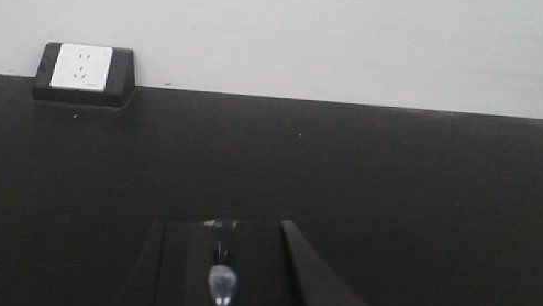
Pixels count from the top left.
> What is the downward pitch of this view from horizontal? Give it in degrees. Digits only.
30
